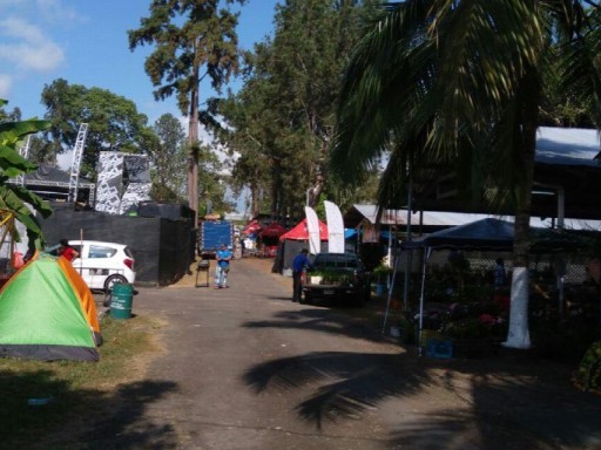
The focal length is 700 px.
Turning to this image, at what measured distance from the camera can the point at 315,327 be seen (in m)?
15.6

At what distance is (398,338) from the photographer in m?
14.6

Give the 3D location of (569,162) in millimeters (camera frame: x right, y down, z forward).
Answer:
(5248, -1224, 13779)

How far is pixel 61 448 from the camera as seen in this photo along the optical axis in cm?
611

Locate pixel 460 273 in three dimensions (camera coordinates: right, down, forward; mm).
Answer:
(5519, 1678, 24293)

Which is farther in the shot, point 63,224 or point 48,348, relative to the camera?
point 63,224

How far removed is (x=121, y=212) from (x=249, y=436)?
1314 inches

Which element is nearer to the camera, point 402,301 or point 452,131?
point 452,131

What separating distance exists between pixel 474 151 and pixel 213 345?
18.4 ft

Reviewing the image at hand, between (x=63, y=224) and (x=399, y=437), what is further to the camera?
(x=63, y=224)

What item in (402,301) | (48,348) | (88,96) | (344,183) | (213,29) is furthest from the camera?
(88,96)

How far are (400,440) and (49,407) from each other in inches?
147

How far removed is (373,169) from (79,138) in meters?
22.6

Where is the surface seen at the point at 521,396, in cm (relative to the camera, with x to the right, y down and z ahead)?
(276, 214, 880)

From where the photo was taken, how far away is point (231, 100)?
45426mm

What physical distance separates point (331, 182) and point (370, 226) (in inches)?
836

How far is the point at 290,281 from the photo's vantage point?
33684 mm

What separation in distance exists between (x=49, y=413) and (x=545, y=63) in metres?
8.27

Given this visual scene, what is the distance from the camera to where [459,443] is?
6.65 metres

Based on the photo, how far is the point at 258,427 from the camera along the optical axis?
710cm

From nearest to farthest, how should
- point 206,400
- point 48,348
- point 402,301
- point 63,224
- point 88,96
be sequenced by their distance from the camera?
1. point 206,400
2. point 48,348
3. point 402,301
4. point 63,224
5. point 88,96

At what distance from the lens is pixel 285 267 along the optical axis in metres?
37.5

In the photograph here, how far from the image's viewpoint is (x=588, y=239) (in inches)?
416
